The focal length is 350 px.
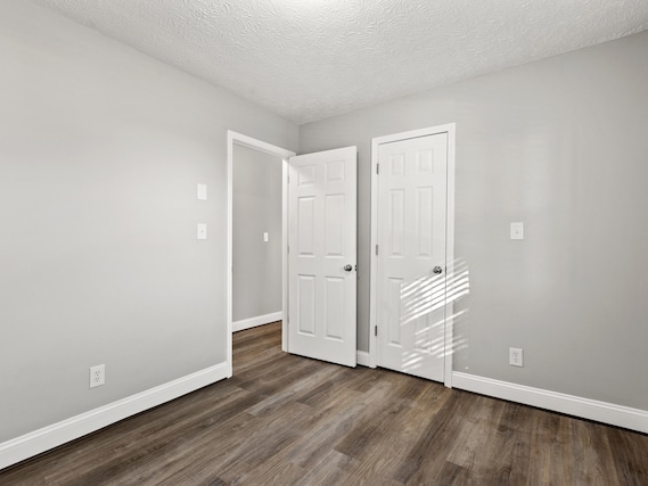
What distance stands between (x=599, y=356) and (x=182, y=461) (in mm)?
2618

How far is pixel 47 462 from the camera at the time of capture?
72.8 inches

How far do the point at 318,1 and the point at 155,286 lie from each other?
6.80 ft

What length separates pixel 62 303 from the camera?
6.63 ft

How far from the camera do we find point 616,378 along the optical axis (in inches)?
89.4

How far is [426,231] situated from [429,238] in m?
0.07

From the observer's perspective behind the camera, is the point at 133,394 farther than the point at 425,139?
No

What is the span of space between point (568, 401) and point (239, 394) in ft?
7.61

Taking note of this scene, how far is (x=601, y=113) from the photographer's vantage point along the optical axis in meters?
2.32

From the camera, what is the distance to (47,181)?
77.1 inches

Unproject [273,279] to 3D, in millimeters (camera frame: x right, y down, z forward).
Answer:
(-740, 537, 5207)

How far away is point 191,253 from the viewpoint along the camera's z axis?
275 centimetres

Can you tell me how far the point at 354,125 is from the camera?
3443 millimetres

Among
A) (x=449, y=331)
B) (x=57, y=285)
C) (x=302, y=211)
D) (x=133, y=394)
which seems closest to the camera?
(x=57, y=285)

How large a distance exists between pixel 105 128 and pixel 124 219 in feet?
1.91

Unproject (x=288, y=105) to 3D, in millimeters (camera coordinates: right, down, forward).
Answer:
(-332, -1291, 3319)

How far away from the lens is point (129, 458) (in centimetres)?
190

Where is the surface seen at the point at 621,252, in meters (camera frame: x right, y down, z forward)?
(1.87, 0.06, 2.26)

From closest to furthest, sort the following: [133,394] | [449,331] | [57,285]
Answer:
[57,285]
[133,394]
[449,331]

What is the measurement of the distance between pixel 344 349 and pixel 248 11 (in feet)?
9.01

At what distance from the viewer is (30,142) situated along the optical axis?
1.89 meters

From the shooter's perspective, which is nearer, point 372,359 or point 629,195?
point 629,195

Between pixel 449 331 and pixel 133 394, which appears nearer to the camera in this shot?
pixel 133 394
